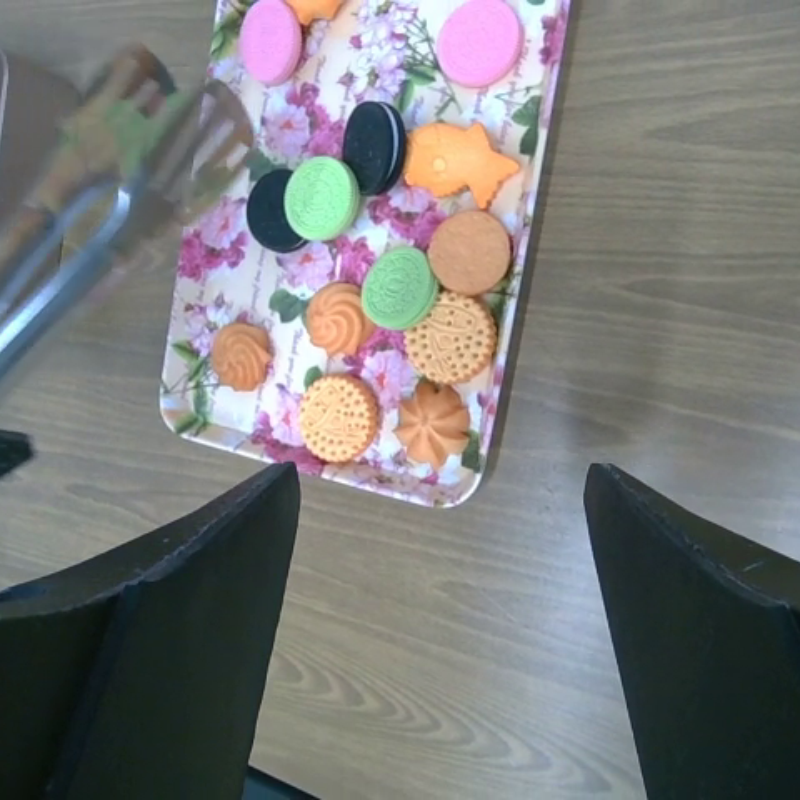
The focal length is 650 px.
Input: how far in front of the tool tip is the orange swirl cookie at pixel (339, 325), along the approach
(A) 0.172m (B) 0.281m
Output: (A)
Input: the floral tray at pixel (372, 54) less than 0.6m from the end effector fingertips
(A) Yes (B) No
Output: (A)
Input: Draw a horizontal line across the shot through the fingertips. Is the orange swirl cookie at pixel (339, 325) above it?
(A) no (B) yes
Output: (B)
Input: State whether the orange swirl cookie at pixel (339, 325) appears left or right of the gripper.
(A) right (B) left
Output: (B)
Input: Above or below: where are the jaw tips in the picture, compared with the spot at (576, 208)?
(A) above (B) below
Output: (B)
